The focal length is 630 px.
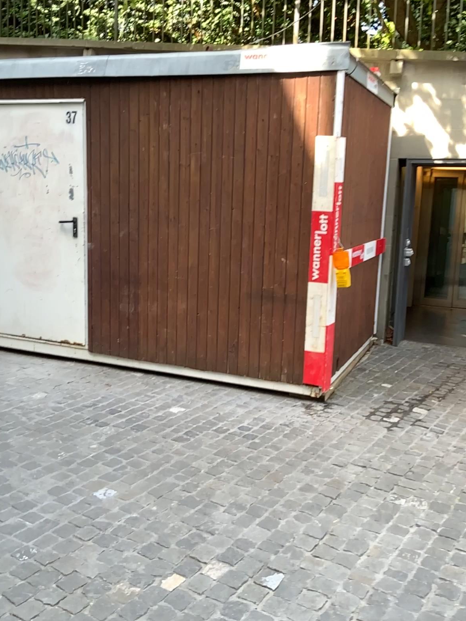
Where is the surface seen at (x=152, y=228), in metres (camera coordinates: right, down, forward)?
(-0.63, -0.63, 4.90)

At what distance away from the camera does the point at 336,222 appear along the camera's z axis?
4.53 meters

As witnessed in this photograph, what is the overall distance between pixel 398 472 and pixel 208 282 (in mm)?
2017

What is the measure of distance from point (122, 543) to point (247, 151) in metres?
2.82

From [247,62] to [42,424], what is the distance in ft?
9.18

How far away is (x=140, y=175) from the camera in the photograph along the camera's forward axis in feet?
16.0

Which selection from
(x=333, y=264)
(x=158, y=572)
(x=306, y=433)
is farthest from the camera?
(x=333, y=264)

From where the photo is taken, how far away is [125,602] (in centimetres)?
238

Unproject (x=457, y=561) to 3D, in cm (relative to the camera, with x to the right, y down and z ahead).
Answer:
(95, 106, 269)

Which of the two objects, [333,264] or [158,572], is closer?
[158,572]

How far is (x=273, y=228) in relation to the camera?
4.52m

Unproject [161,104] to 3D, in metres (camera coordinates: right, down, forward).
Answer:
(-0.54, -1.55, 4.72)

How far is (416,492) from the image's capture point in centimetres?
328

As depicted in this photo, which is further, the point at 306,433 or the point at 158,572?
the point at 306,433

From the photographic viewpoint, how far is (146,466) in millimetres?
3487

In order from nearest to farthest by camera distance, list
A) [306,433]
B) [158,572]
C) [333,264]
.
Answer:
[158,572] → [306,433] → [333,264]

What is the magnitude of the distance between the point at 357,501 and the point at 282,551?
61 cm

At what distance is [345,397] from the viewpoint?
15.5 feet

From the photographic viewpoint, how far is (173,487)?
3.26 m

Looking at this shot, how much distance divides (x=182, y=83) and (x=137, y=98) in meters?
0.40

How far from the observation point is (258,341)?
473 centimetres

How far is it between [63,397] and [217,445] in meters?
1.32
